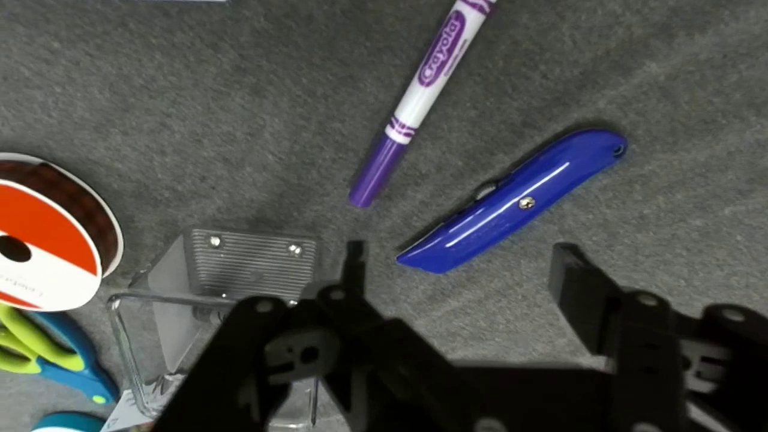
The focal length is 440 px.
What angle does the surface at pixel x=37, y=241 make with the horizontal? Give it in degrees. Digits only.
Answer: 2
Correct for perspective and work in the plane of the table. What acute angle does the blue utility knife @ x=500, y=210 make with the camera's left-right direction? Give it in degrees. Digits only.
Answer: 43
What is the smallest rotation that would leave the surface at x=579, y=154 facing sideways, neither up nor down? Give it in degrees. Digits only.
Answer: 75
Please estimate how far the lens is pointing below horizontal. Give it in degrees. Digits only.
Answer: 56
